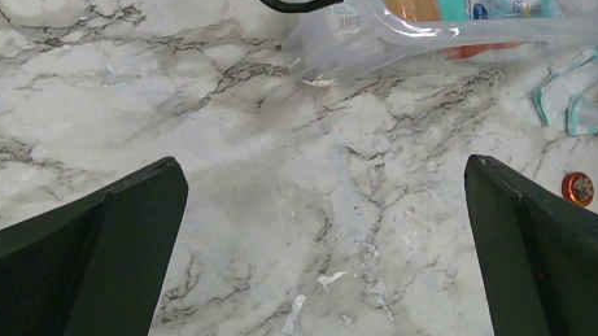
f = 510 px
Q: Which object is farther from the gripper's fingertips in 3D space, the sachets @ column 571, row 97 or the kit @ column 317, row 5?
A: the sachets
Q: Along the horizontal axis of the image, is the kit @ column 317, row 5 left or right of the coin @ column 577, row 188?
A: left
Q: To reach where the kit @ column 317, row 5 sits, must the coin @ column 577, row 188 move closer to the camera or farther from the camera?
A: closer
